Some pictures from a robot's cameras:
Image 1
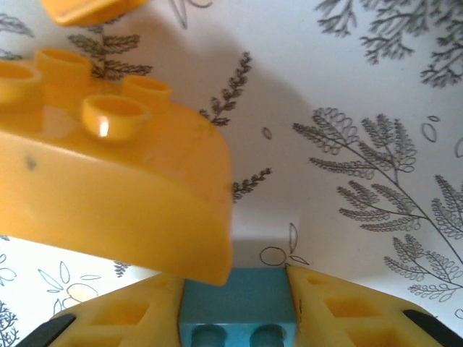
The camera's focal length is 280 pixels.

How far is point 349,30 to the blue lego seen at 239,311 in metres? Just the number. 0.072
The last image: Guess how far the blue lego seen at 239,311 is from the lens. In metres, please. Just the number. 0.075
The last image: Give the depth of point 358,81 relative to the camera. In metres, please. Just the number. 0.062
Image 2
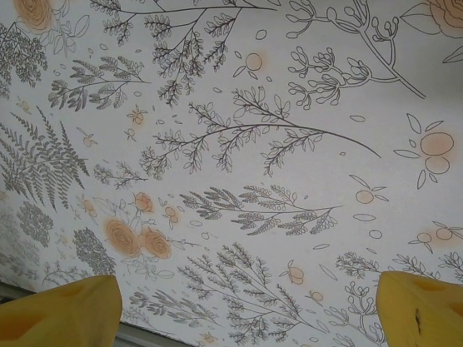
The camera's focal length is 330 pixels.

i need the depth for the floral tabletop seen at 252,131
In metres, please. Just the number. 0.182
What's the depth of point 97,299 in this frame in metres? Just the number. 0.084
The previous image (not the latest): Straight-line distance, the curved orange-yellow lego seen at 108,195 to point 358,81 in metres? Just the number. 0.056
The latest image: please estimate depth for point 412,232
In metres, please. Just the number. 0.160
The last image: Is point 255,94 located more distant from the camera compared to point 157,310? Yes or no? no
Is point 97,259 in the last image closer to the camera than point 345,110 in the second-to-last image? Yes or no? no
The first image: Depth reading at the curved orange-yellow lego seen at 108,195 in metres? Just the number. 0.039
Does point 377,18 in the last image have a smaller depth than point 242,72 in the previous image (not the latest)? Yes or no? no
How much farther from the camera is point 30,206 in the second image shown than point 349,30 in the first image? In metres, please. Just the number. 0.299
